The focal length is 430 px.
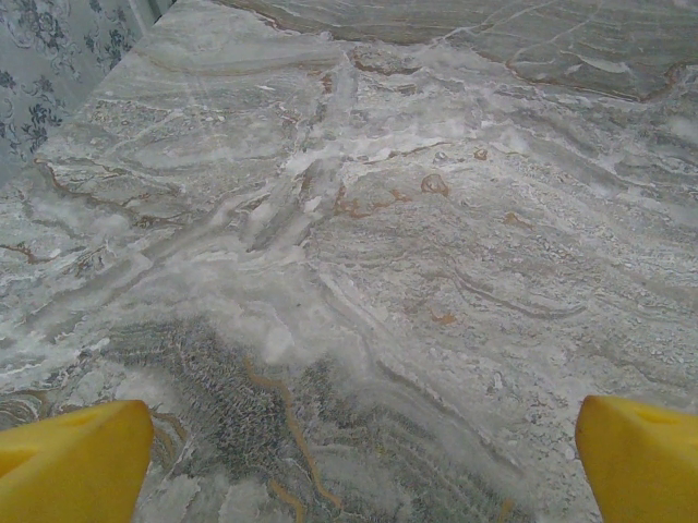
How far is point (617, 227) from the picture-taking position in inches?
7.45

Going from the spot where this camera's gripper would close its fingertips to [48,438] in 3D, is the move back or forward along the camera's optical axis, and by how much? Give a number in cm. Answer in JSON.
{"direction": "back", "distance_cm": 2.0}

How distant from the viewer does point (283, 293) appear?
0.592ft

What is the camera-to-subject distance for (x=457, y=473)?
5.31 inches

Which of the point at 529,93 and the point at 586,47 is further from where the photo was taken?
the point at 586,47

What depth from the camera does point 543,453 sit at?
136 mm

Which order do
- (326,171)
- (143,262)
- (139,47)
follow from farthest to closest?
1. (139,47)
2. (326,171)
3. (143,262)

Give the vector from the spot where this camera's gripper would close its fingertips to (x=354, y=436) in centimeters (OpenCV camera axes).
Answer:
(-0.1, 2.4, 5.1)

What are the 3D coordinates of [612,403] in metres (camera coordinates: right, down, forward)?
(0.050, 0.027, 0.082)

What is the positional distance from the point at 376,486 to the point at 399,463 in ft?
0.033

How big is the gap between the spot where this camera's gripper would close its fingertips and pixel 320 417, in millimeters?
60

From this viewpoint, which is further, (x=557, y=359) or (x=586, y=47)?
(x=586, y=47)

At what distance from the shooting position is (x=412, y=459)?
5.45 inches

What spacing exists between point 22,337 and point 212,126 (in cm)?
14.7

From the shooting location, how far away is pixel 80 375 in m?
0.164

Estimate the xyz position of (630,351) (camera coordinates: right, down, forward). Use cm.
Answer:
(10.1, 3.3, 15.5)

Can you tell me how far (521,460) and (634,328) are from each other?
6.9 cm

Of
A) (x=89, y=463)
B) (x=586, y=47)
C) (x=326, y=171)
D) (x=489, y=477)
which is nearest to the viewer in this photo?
(x=89, y=463)

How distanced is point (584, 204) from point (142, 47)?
326mm

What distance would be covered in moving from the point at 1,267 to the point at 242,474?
6.23 inches

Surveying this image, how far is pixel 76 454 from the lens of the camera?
71mm

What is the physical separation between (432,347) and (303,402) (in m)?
0.052

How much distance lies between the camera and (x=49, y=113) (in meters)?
0.318

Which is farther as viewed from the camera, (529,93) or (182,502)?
(529,93)

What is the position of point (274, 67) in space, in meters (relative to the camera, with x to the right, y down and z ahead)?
(-0.055, -0.134, 0.293)

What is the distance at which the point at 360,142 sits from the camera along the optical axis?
0.237m

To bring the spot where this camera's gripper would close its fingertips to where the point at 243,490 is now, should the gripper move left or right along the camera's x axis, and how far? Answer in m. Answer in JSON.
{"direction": "left", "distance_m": 0.037}
